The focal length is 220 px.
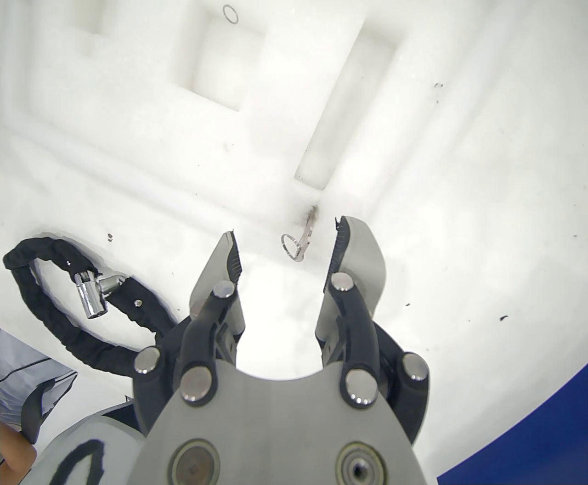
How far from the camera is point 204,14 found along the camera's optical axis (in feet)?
0.398

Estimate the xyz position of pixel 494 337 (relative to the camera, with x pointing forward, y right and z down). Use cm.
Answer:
(19.9, 20.5, 10.4)

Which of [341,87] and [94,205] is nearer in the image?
[341,87]

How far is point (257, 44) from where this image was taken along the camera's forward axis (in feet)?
0.408

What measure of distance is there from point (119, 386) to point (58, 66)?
0.415m

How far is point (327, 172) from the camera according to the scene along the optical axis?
0.143 metres

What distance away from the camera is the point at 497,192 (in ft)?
0.512

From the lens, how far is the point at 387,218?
165 mm

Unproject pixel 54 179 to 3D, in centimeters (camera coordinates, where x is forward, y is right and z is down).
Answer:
(21.0, -23.8, -5.5)

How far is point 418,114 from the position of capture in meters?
0.123

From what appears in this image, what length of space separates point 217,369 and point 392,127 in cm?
14.7

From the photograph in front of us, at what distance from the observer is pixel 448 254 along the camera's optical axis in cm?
17.9

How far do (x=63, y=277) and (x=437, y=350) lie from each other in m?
0.439

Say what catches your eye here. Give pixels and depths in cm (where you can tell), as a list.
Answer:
- small metal ring [229, 14]
- small silver key [307, 240]
- silver cylinder [90, 297]: 21.2 cm

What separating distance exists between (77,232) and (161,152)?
6.68 inches

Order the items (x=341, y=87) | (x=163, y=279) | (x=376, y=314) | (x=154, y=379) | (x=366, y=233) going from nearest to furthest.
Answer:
(x=154, y=379) < (x=366, y=233) < (x=341, y=87) < (x=376, y=314) < (x=163, y=279)

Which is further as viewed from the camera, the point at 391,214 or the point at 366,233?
the point at 391,214

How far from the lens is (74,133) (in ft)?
0.521
